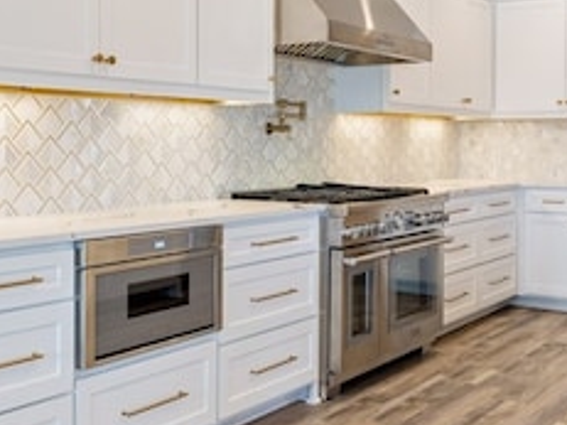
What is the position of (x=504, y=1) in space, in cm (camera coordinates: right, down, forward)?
(158, -153, 645)

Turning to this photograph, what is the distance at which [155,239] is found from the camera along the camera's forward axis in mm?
3063

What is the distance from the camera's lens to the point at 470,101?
6.15 meters

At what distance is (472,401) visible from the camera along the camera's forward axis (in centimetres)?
415

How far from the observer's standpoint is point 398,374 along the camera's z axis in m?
4.59

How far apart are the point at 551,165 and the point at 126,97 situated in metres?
4.11

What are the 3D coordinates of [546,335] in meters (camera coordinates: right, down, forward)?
(1.56, 0.72, 5.53)

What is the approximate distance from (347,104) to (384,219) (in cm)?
109

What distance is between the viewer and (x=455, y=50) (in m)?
5.92

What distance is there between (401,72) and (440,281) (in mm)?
1234

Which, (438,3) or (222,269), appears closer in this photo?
(222,269)

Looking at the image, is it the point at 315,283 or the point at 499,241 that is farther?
the point at 499,241

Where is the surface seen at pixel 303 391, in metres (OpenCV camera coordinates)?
(0.08, 0.79, 4.06)

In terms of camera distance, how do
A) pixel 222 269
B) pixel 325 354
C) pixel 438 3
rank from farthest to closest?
pixel 438 3, pixel 325 354, pixel 222 269

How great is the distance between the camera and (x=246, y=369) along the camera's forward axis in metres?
3.60

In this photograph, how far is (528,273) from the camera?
247 inches

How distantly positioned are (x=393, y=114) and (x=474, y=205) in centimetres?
76

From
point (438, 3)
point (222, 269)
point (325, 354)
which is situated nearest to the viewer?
point (222, 269)

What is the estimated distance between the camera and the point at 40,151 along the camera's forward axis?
3354mm

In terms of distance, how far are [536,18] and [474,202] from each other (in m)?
1.60

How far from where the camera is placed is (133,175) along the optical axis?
381 centimetres

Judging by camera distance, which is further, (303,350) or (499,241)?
(499,241)

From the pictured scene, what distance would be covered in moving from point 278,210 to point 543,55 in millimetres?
3384
